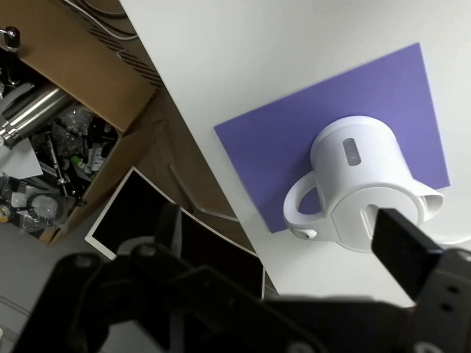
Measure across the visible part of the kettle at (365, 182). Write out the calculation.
Physical span ≈ 18.4 cm
Edge pixels: (297, 236), (402, 154)
Span in the image = √((402 - 297)² + (236 - 154)²) = 133 px
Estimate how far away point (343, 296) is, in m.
0.801
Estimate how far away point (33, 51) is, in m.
0.887
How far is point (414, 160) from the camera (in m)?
0.598
